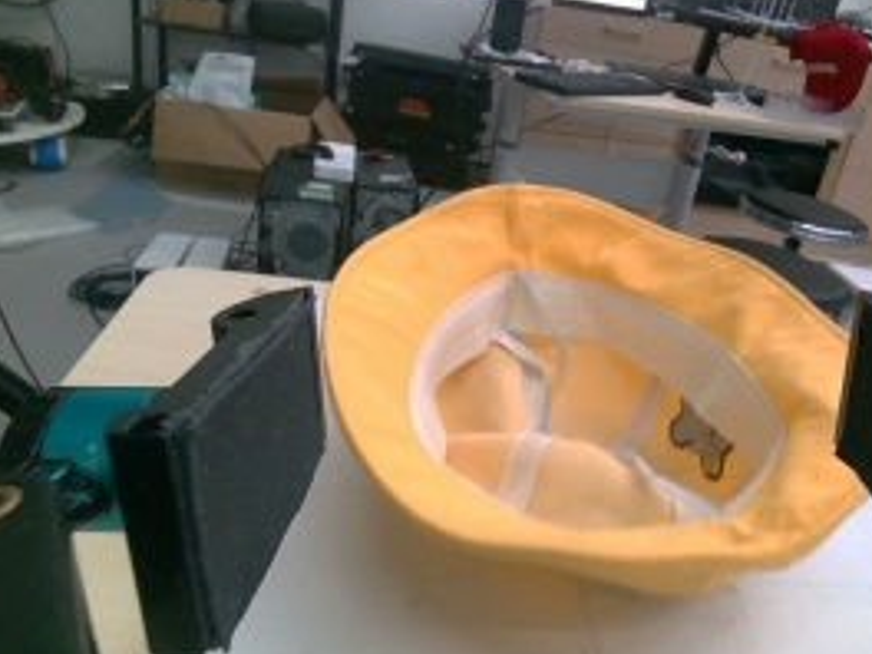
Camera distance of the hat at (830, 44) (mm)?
1644 mm
